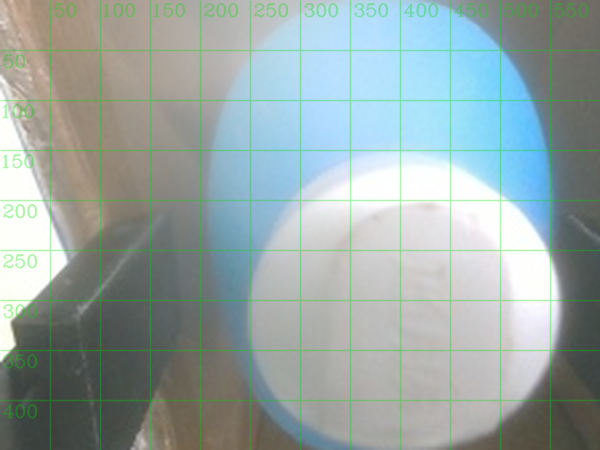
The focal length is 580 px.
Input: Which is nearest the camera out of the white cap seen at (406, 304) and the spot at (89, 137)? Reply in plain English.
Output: Closer: the white cap seen at (406, 304)
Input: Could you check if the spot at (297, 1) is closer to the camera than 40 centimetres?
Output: Yes.
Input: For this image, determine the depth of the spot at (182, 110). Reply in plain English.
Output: About 15 centimetres from the camera.
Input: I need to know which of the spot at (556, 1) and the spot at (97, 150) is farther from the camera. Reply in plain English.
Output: It's the spot at (556, 1).
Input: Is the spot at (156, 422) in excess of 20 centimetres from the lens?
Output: No.
